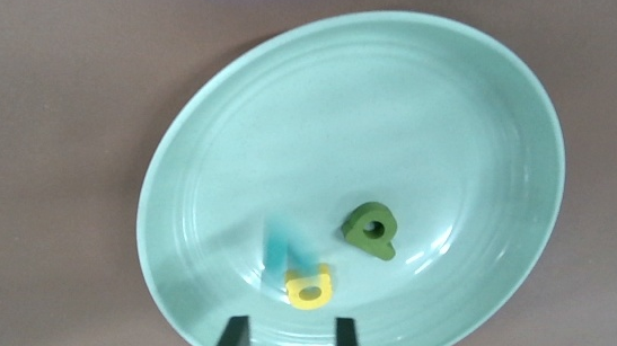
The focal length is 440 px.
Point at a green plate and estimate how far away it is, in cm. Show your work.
Location: (353, 185)
Endpoints: (136, 244), (562, 149)
Apparent span = sqrt((562 - 136)^2 + (244 - 149)^2) = 436 px
Physical span ≈ 19.3 cm
Depth = focal length * physical span / apparent span = 440 * 19.3 / 436 = 19.5 cm
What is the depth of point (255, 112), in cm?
18.3
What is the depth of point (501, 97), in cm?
19.7
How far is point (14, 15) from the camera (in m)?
0.154
